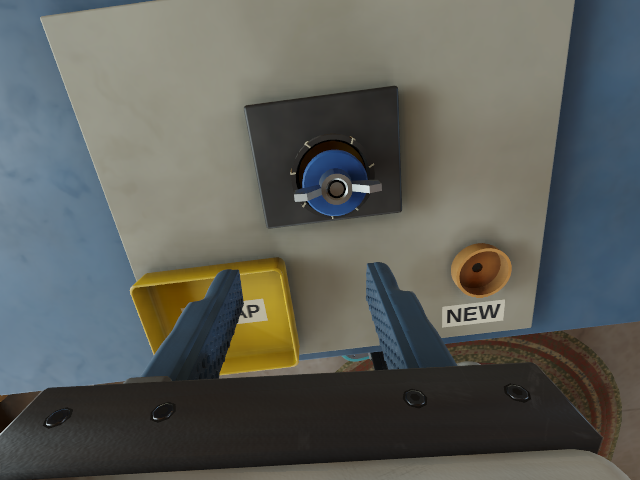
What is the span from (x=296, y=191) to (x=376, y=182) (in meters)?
0.045

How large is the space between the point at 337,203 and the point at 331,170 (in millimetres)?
20

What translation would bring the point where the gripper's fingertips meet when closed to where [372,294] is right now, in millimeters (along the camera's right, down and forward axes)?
(31, 2, -18)

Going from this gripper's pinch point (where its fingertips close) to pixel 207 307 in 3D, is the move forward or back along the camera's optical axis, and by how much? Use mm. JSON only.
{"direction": "back", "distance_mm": 38}

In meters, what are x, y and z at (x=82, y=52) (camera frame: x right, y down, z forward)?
(-0.196, -0.154, 0.270)

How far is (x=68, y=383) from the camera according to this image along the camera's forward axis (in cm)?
40.8

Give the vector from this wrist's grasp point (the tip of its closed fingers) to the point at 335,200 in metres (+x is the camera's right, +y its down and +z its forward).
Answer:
(0.017, -0.044, 0.027)

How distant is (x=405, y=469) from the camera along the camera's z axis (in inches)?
2.06

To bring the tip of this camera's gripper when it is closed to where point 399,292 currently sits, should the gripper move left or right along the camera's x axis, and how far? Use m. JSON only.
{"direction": "right", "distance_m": 0.039}

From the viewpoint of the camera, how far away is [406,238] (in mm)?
336

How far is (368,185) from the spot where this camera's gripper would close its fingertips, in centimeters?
6.3

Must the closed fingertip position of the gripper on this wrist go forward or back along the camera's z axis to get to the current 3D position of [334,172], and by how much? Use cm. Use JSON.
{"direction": "forward", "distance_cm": 2.4}

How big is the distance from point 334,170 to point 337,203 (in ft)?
0.063

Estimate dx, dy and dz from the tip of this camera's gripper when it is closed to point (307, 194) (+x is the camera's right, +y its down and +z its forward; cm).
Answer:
(0.1, -4.6, 1.5)

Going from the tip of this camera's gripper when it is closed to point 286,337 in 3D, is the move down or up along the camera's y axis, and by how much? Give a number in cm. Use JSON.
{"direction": "down", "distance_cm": 8.9}

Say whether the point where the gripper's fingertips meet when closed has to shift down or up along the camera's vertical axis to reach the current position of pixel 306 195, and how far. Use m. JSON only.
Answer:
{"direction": "up", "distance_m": 0.046}

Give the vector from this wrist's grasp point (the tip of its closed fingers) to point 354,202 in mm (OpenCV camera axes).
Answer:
(29, -45, 41)

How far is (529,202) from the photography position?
326 millimetres

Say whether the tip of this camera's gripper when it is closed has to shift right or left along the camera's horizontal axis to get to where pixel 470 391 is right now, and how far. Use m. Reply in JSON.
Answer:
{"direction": "right", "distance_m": 0.039}

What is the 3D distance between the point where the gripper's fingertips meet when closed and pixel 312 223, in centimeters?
17.0
